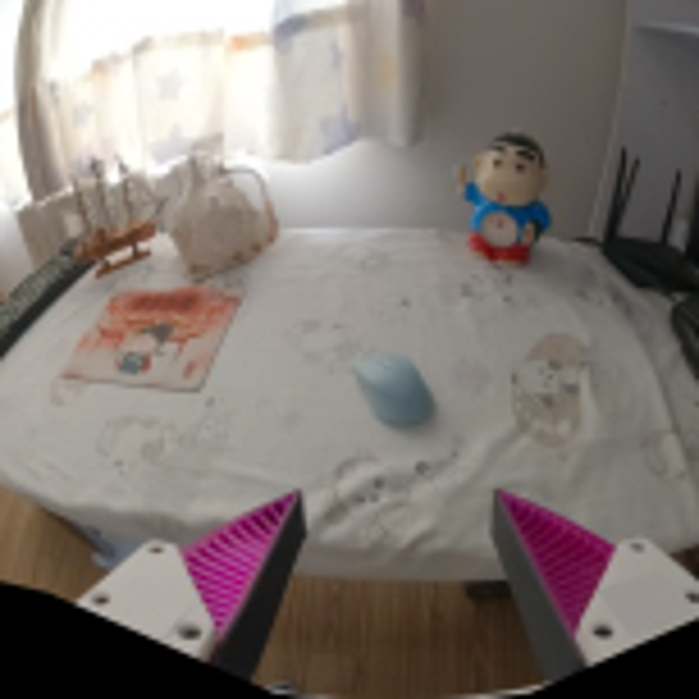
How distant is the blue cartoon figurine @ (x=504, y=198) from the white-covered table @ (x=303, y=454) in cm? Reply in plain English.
My estimate is 45.9 centimeters.
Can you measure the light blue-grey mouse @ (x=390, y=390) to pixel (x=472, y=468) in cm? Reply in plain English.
The distance is about 11.4 centimeters.
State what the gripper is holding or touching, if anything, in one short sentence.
The gripper is open and isn't holding anything.
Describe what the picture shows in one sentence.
A gripper with pink ribbed fingers faces a table with a white patterned cloth, holding a light blue computer mouse, a reddish illustrated sheet or booklet, a model ship, a bag-like item, a cartoon figurine and a black device with antennas, near a curtained window.
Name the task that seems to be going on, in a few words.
Possibly reaching for an object on the table.
